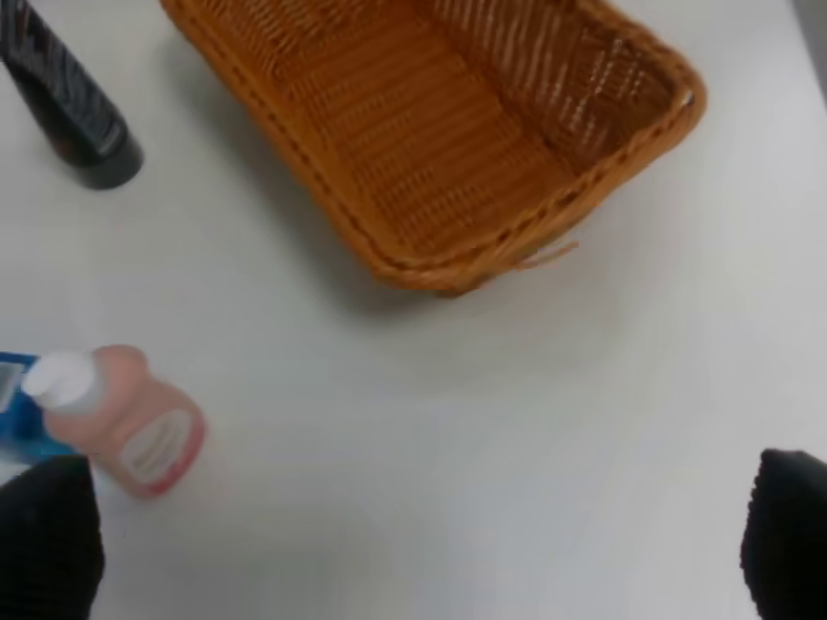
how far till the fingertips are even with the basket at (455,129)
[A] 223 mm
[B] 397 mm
B
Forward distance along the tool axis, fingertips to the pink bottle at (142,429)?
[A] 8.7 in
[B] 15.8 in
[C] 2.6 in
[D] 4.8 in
A
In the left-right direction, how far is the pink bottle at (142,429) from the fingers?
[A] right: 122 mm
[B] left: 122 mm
B
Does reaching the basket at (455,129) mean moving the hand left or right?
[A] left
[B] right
B
